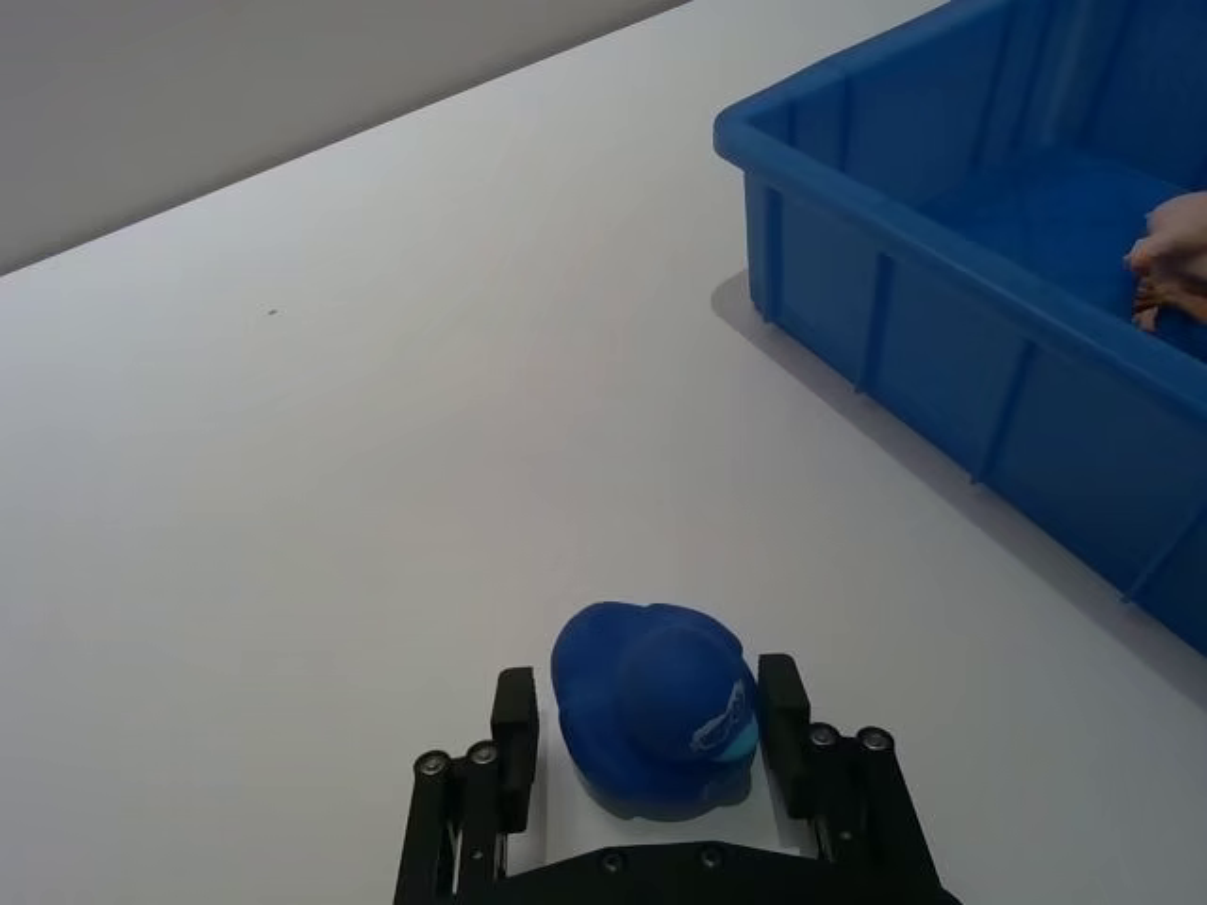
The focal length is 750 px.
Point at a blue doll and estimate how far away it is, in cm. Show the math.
Position in the image: (657, 713)
Endpoints: (559, 711), (755, 711)
Span in the image = 755 - 559 = 196 px
Real span ~ 4.4 cm
Depth = focal length * real span / span in the image = 750 * 4.4 / 196 = 16.8 cm
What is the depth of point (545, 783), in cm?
17.7
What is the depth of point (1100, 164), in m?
0.291
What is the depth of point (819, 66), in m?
0.237
